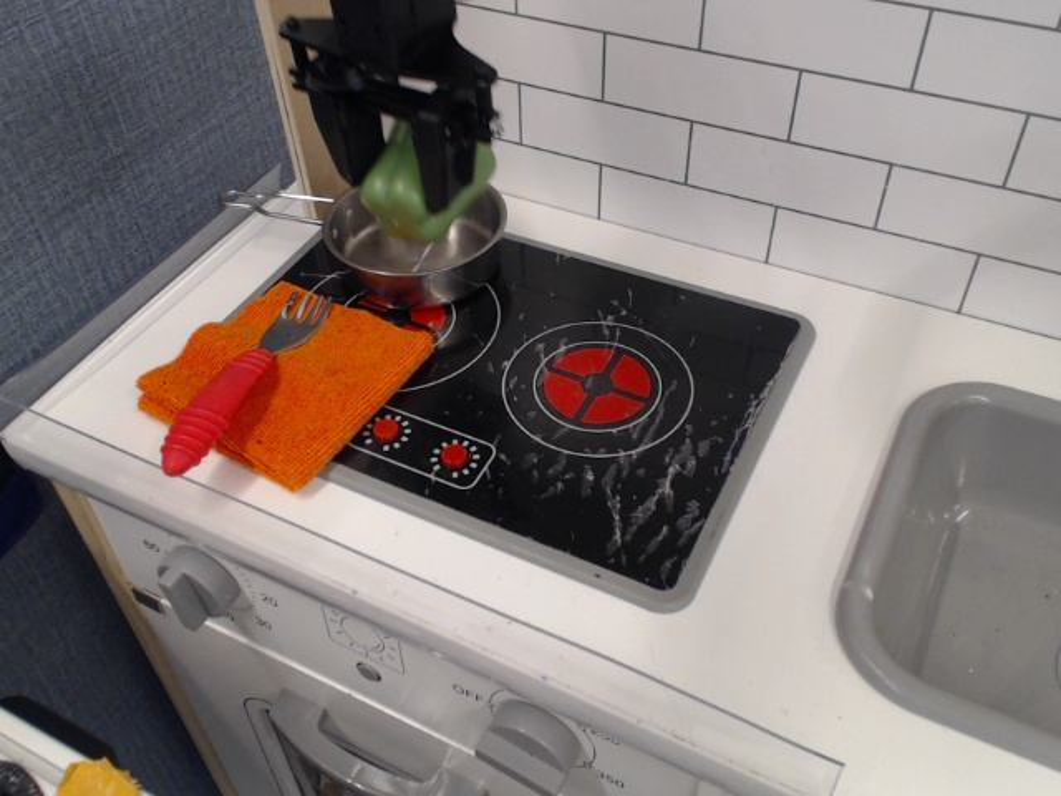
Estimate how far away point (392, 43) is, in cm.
38.4
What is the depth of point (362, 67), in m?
0.396
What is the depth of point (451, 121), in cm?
40.1
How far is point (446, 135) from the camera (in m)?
0.401
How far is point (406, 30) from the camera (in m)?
0.389
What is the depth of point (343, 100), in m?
0.422
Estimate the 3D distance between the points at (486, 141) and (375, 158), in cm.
7.8
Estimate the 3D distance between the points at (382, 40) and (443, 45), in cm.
2.9
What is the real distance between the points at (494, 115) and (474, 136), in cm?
1.2
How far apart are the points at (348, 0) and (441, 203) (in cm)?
9.0
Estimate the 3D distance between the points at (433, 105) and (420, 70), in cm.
1.5
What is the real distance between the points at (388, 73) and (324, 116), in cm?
4.7
